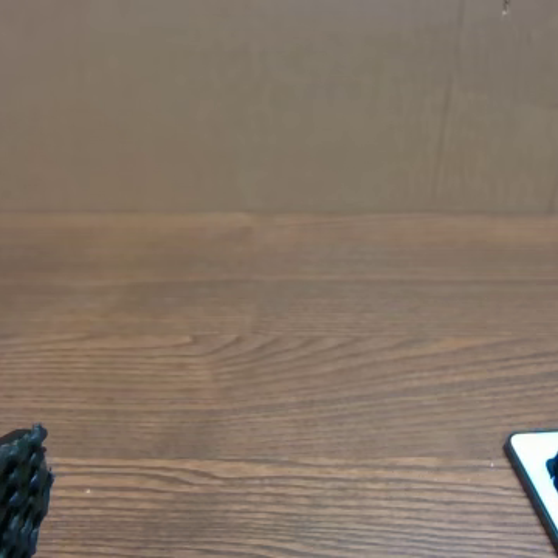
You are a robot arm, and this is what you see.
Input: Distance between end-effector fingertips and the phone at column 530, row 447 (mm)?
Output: roughly 260 mm
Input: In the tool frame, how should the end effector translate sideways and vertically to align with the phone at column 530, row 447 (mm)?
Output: 145 mm right and 150 mm down
